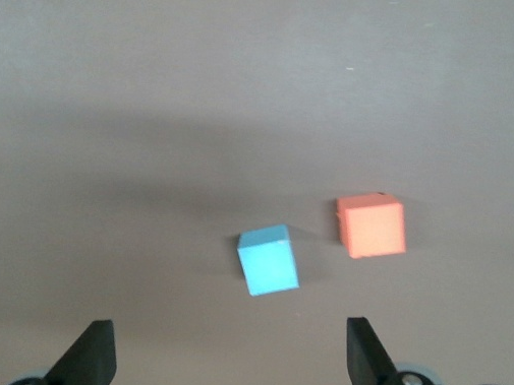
> I'd like to know the width of the loose blue block at (267, 260). [millimetres] Answer in JSON.
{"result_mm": 63}
> Along the viewing direction, how far away is the loose blue block at (267, 260) (millimetres)? Answer in JSON.
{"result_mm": 461}
> What's the depth of the orange block at (370, 227) in this frame (millimetres)? Answer in JSON.
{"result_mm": 445}
